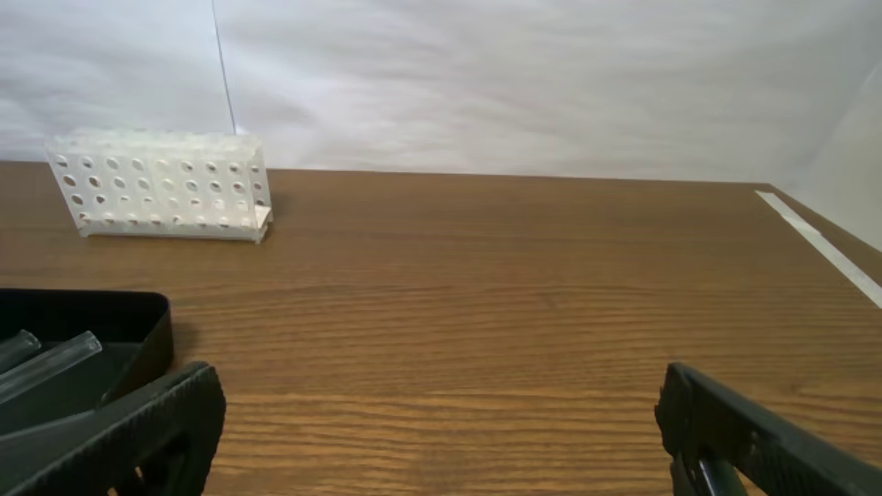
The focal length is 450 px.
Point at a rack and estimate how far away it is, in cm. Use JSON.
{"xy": [163, 186], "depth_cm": 42.3}
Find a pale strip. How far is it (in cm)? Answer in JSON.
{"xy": [813, 241], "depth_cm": 53.0}
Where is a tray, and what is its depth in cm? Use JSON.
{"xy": [95, 306], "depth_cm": 31.1}
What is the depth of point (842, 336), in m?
0.386
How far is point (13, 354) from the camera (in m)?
0.304
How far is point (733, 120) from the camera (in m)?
0.613
